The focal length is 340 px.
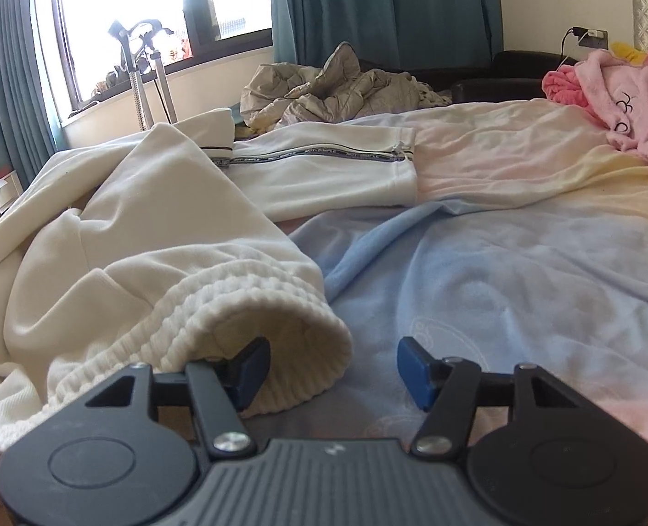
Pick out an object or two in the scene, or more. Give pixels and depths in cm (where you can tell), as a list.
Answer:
- ribbed cuff [267, 330]
- pink blanket [639, 100]
- bed [548, 261]: 21.0 cm
- cream zip-up jacket [157, 224]: 23.6 cm

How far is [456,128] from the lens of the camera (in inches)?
18.90

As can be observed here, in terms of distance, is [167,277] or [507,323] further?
[507,323]

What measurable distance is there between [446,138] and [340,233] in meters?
0.300

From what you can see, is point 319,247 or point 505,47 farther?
point 505,47

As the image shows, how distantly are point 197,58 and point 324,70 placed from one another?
77.4cm

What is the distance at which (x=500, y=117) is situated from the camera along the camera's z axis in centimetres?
50.7

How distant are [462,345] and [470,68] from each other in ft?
6.100

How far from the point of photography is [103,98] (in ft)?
4.458

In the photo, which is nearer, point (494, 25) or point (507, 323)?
point (507, 323)

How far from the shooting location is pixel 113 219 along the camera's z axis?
0.223 m

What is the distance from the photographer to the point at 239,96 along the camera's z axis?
1448mm

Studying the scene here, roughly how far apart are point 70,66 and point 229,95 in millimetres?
1017

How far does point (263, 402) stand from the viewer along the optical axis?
0.432 feet

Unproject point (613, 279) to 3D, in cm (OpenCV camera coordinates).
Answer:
(20.6, 1.2, 18.0)

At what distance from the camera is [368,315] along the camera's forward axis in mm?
192

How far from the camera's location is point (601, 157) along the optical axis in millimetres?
325

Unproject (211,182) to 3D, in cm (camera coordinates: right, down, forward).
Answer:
(-9.7, -6.9, 27.9)
